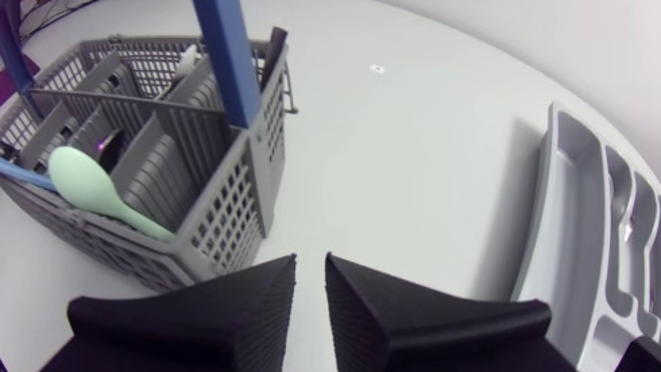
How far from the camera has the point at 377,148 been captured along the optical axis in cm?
29.8

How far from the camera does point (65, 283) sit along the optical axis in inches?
7.08

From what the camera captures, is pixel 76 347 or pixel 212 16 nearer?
pixel 76 347

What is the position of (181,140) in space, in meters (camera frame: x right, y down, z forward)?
(-0.098, -0.030, 0.185)

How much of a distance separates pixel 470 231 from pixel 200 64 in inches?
10.05

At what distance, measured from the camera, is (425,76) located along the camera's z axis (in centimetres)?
38.8

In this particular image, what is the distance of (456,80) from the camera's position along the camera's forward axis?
392 mm

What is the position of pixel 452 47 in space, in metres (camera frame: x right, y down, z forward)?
(0.210, -0.232, 0.454)

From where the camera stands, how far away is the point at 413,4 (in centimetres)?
53.4

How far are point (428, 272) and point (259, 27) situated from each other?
1.404ft

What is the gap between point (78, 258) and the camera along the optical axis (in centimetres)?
19.6

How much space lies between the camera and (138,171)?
167 mm

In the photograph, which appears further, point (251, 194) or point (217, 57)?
point (251, 194)

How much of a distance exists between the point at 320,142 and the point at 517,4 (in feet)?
1.573

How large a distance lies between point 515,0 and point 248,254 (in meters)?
0.598

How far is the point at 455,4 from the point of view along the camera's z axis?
1.604 feet

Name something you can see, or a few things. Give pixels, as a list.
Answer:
- drawer organizer (609, 245)
- green spoon (97, 190)

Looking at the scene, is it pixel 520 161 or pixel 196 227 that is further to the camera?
pixel 520 161
